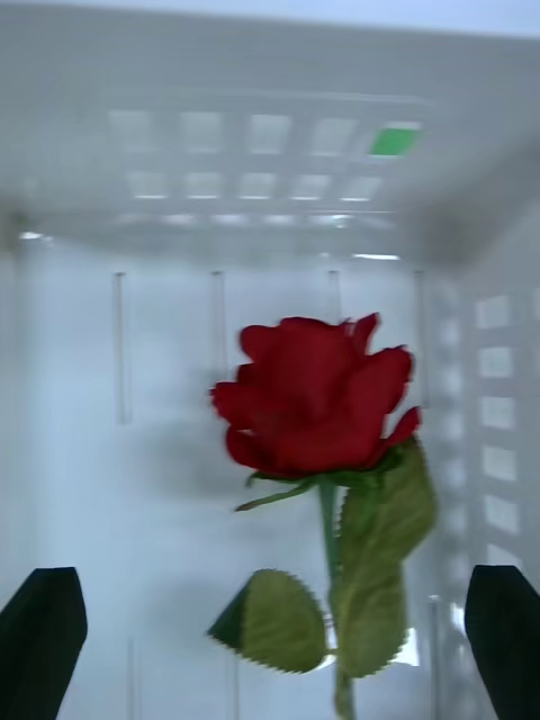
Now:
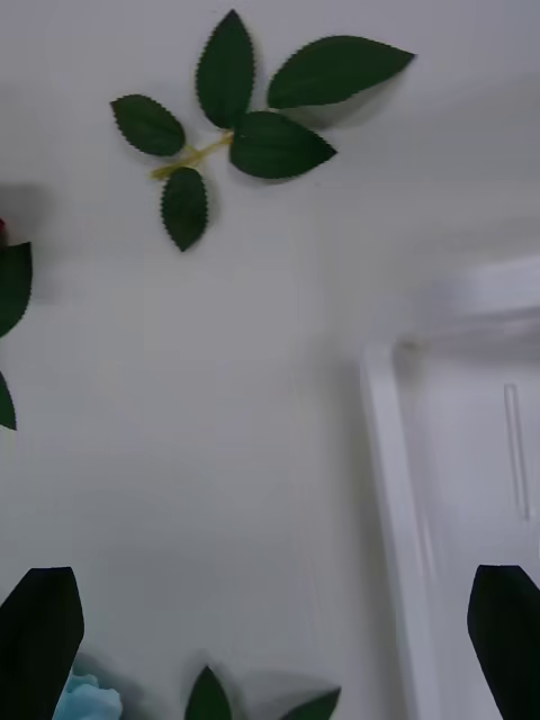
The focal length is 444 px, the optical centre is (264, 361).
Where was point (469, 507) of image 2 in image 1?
[67, 411]
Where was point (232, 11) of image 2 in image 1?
out of view
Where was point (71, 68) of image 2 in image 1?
out of view
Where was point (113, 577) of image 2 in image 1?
out of view
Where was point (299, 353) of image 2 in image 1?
out of view
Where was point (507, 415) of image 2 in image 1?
[116, 309]
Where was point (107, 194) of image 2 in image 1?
out of view
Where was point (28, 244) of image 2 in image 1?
out of view
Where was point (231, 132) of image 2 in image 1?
out of view
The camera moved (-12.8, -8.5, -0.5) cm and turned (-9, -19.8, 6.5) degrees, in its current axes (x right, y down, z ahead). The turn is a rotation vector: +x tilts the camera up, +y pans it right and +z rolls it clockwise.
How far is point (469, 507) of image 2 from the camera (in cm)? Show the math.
Same point in image 1: (67, 411)
Lens distortion: small
Without the rotation = (67, 411) rotated by (9, 19.8, -6.5) degrees = (235, 351)
Shift in x = 235 - 469 = -234 px
Pixels from centre = 235 - 264 = -29 px
Depth = (focal length * move right - pixels from centre * move ahead) / shift = (444 * (-12.8) - (-29) * (-0.5)) / (-234) = (-5683.2 - 14.5) / (-234) = -5697.7 / (-234) = 24.3 cm
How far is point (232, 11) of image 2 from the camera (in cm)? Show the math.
Same point in image 1: out of view, so can't triangulate
Estimated depth: about 23.7 cm
